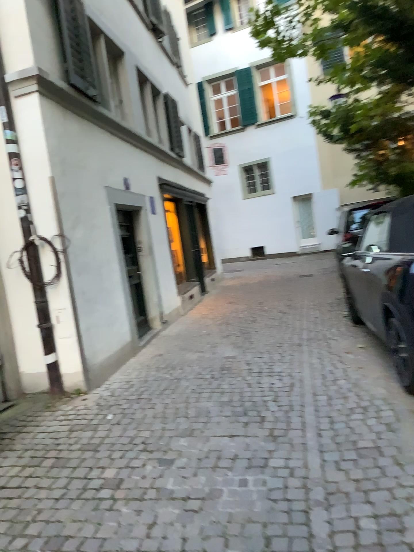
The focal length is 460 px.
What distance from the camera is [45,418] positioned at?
3.76 m

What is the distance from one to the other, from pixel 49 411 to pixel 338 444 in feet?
7.95

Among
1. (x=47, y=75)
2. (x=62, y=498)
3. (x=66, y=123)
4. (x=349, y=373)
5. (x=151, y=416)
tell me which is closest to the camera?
(x=62, y=498)

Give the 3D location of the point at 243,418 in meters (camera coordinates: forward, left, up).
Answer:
(3.31, -0.27, -1.07)

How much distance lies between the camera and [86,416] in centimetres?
369

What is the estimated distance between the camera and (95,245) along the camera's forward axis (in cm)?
485

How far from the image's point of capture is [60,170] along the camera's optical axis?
14.2ft

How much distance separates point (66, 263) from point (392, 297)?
9.16 feet

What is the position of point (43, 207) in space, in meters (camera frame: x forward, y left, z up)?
(4.22, 1.49, 0.58)

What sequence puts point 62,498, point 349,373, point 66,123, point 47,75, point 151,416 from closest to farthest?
point 62,498
point 151,416
point 349,373
point 47,75
point 66,123

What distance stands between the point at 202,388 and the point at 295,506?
6.33 ft

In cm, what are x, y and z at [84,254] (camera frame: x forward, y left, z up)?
(457, 121, 15)

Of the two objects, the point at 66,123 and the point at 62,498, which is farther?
the point at 66,123

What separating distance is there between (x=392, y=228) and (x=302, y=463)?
2045 millimetres

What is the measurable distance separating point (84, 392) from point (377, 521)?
9.77 feet

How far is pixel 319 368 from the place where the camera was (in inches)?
165

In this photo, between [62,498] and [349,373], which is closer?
[62,498]

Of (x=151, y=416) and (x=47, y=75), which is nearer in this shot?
(x=151, y=416)

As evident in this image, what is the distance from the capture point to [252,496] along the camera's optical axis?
7.64 feet

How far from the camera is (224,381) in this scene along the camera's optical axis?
418 centimetres

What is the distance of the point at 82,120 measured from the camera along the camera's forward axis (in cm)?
486

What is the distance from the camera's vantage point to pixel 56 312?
4.28 m

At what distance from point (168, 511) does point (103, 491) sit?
18.0 inches
